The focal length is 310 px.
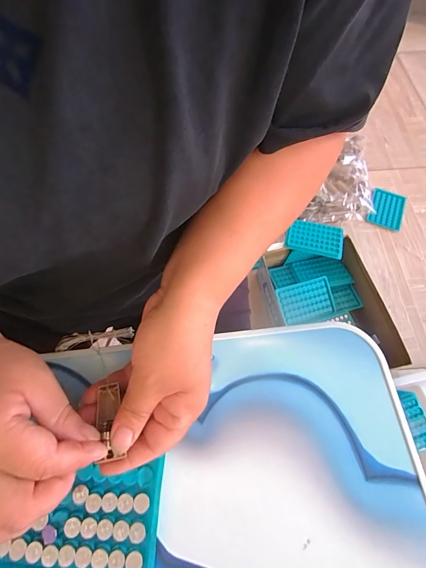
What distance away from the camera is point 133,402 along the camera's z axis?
22.2 cm

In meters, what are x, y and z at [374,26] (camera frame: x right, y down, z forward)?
(0.101, -0.163, 0.182)

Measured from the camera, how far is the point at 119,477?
0.257 m

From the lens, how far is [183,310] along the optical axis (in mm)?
218

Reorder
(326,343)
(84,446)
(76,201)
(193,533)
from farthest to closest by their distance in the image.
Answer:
(326,343) > (193,533) > (84,446) > (76,201)

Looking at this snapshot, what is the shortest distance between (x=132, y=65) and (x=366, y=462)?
0.313m

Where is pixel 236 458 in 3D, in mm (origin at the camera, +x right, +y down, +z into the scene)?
(17, 130, 262)

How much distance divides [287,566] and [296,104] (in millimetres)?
315

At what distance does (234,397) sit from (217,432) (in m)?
0.030

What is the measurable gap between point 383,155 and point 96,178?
1.124m

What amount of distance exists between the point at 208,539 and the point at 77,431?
0.123 metres

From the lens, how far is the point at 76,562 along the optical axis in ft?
0.776

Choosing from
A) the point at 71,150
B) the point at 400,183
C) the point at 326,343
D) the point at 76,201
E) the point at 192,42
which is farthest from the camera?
the point at 400,183

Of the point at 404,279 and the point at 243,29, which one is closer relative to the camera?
the point at 243,29

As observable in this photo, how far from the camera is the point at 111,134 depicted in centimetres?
16.3

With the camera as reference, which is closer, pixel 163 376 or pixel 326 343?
pixel 163 376

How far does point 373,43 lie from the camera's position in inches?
7.54

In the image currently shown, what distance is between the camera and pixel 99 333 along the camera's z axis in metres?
0.296

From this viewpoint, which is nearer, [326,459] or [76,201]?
[76,201]

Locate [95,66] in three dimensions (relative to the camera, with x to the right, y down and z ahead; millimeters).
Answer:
(-57, -106, 138)

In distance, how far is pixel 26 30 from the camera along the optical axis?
128mm

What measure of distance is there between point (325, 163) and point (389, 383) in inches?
7.70

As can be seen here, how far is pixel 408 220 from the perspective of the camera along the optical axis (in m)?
0.940
